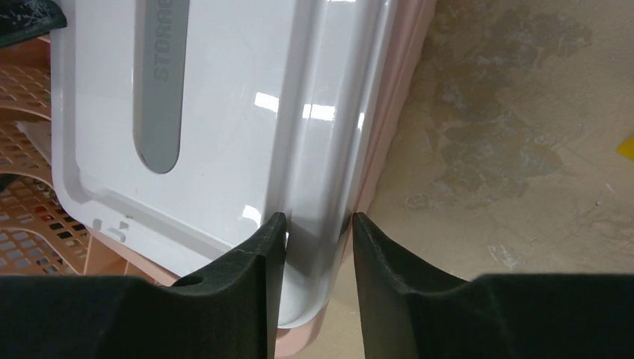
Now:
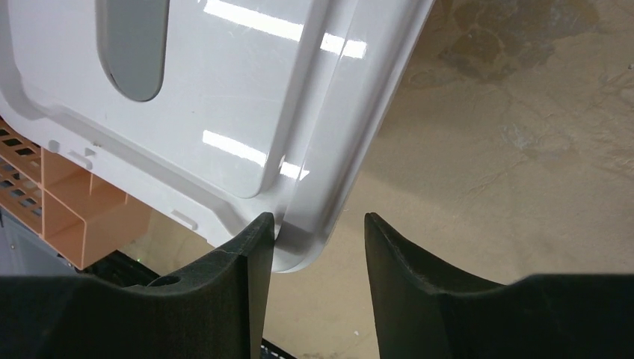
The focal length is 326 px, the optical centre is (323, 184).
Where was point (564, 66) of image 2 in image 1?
[539, 199]
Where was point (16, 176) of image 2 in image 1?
[60, 262]
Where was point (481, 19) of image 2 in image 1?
[463, 157]
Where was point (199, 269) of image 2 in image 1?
on the gripper
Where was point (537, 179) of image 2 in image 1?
hidden
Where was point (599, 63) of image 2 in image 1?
[570, 199]
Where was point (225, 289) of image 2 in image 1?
on the gripper
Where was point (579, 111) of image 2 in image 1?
[558, 238]
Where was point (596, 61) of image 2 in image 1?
[567, 197]
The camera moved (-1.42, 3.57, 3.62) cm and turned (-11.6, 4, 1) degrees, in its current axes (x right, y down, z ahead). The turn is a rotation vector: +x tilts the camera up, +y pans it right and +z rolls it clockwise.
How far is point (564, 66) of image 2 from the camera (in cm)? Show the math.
In image 1: (539, 199)
Lens distortion: small
Without the rotation = (539, 199) rotated by (11.6, -4, -1) degrees = (510, 130)
Disparity in y = 130 − 66 = 64 px
Pixels from centre = 130 − 184 = -54 px
Depth = (focal length × move down − pixels from centre × move ahead) / disparity = (326 × 3.57 − (-54) × 3.62) / 64 = (1163.82 − (-195.48)) / 64 = 1359.3 / 64 = 21.2 cm
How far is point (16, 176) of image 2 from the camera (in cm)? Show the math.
In image 1: (60, 262)
Lens distortion: small
Without the rotation = (60, 262) rotated by (11.6, -4, -1) degrees = (30, 202)
Disparity in y = 202 − 176 = 26 px
Pixels from centre = 202 − 184 = 18 px
Depth = (focal length × move down − pixels from centre × move ahead) / disparity = (326 × 3.57 − 18 × 3.62) / 26 = (1163.82 − 65.16) / 26 = 1098.66 / 26 = 42.3 cm
